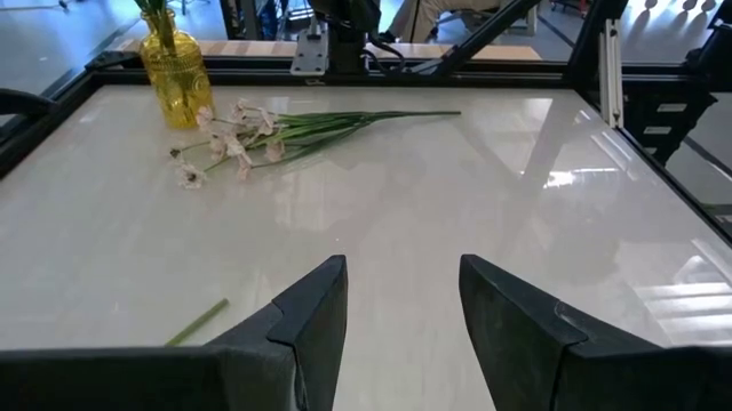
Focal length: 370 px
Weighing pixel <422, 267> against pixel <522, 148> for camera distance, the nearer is pixel <422, 267>.
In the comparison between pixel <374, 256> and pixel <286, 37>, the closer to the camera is pixel <374, 256>.
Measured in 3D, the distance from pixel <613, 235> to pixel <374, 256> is 236 millimetres.
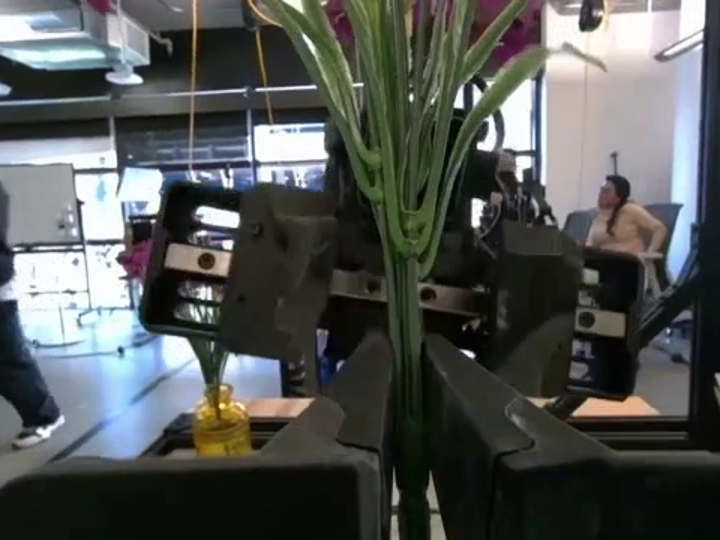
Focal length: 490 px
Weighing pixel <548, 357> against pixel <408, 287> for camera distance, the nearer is pixel <408, 287>.
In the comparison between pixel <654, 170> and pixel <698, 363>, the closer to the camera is pixel <698, 363>.
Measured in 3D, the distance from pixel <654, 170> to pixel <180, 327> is 5305 millimetres.
